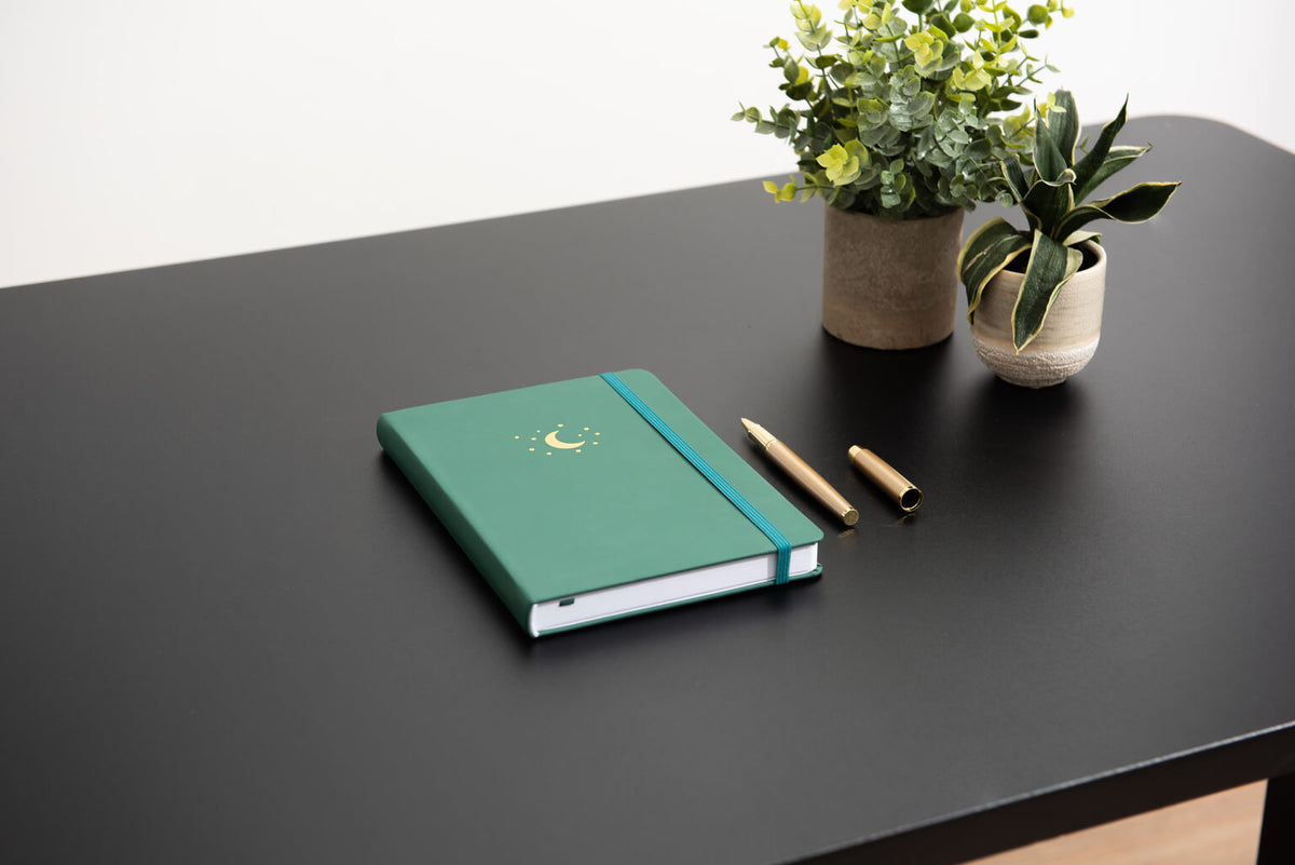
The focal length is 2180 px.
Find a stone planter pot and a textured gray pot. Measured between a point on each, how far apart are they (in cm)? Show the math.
Stone planter pot: at (1055, 332), depth ≈ 129.7 cm
Textured gray pot: at (889, 279), depth ≈ 135.5 cm
Difference in the image plane ≈ 9.9 cm
Depth difference = 135.5 - 129.7 = 5.8 cm
Straight-line distance = sqrt(difference in the image plane^2 + depth difference^2) = sqrt(9.9^2 + 5.8^2) = 11.5 cm
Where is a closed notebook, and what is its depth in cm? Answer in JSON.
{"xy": [596, 499], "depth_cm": 117.8}
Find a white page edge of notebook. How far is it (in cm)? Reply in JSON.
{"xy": [667, 591], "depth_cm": 112.7}
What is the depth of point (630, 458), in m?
1.22
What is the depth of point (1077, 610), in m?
1.13
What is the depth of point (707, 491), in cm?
118.5
